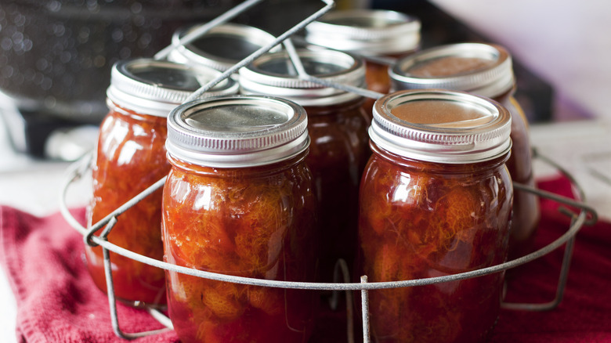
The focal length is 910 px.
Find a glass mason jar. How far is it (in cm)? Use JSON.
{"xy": [137, 167], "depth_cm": 51.7}
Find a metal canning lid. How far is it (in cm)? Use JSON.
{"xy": [237, 131], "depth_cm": 45.2}
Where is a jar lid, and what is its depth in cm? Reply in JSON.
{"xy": [441, 127], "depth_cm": 46.4}
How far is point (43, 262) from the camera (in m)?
0.600
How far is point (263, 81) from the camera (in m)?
0.520
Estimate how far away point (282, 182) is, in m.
0.464
